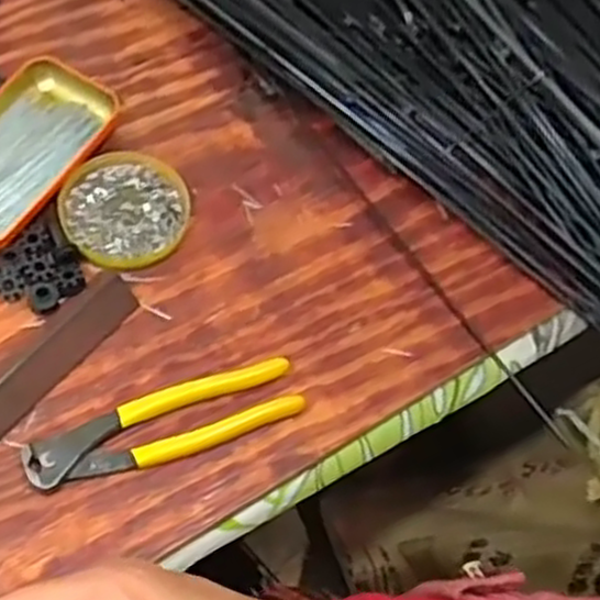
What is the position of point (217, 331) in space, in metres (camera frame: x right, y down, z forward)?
(-0.053, 0.020, 0.528)

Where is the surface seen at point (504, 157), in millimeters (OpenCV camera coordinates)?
(133, -92, 608)

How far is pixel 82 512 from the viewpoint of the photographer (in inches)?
17.91

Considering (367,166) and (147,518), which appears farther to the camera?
(367,166)

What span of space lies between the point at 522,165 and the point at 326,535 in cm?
77.4

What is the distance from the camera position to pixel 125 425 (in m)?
0.475

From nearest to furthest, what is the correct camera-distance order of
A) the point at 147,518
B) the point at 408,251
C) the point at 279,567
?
the point at 147,518, the point at 408,251, the point at 279,567

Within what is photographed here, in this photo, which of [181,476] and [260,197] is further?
[260,197]

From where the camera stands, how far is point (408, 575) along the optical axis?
3.452ft

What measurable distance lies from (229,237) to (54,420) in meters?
0.174

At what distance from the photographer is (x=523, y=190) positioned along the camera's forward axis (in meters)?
0.602

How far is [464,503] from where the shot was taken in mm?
1107

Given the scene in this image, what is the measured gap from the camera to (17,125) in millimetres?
584

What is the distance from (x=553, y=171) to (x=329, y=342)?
0.195m

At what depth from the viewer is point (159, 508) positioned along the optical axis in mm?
461

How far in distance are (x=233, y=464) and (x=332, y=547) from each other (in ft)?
2.614

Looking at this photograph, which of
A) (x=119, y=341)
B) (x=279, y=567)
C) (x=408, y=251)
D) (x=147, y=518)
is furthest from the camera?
(x=279, y=567)

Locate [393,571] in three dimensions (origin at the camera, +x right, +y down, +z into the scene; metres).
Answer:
(0.121, 0.352, 1.071)

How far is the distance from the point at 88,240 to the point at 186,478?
17.2 centimetres

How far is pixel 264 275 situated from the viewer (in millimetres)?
551

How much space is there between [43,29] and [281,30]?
17.5cm

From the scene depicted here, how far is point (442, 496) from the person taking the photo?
3.805 ft
